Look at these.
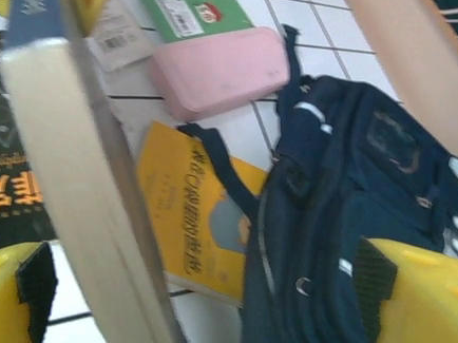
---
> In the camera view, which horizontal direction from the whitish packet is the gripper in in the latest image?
Right
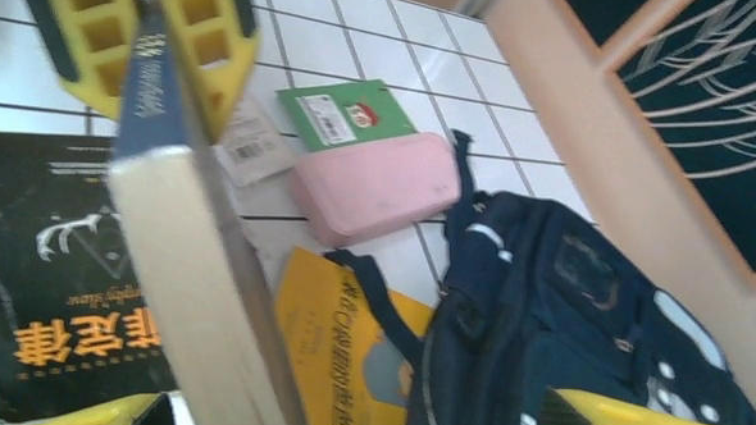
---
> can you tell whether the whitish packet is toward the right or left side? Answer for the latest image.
Left
